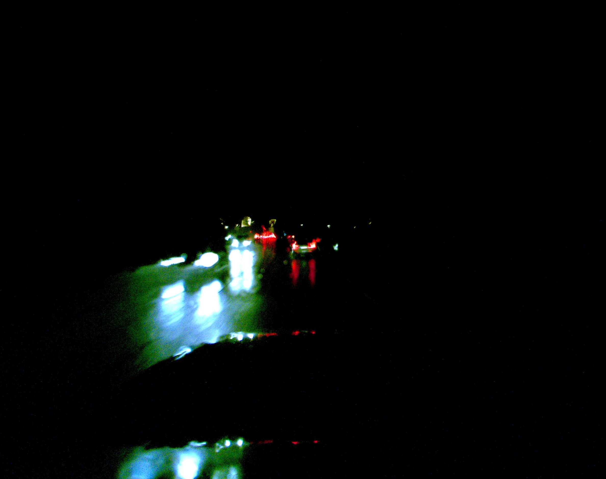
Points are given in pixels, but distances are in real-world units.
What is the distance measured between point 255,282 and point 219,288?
135 centimetres

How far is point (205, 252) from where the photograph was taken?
11177 millimetres

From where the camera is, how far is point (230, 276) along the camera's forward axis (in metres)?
9.89

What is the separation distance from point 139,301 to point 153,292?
3.41 ft

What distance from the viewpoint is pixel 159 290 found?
750 cm

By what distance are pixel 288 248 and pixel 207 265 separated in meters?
7.78

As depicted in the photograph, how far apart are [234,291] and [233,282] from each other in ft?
4.81

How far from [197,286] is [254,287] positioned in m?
4.41

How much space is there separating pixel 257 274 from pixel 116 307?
17.6ft

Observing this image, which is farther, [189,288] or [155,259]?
[155,259]

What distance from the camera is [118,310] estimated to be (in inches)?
224

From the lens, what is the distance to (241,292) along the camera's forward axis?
687 centimetres

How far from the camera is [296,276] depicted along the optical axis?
1807 centimetres

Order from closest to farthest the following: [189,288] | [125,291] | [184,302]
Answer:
[184,302]
[125,291]
[189,288]

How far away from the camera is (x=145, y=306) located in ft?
19.1

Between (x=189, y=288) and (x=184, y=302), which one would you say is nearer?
(x=184, y=302)

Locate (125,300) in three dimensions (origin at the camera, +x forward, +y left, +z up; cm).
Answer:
(641, 457, -155)

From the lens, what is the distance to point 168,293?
7037mm

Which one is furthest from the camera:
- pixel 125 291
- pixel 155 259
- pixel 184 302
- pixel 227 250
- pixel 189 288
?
pixel 155 259

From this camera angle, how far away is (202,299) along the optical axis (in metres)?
6.39

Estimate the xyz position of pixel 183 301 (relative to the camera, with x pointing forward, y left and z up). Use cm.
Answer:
(621, 299, -152)

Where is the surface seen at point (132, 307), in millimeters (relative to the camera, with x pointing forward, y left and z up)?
(5808, 3962, -1552)
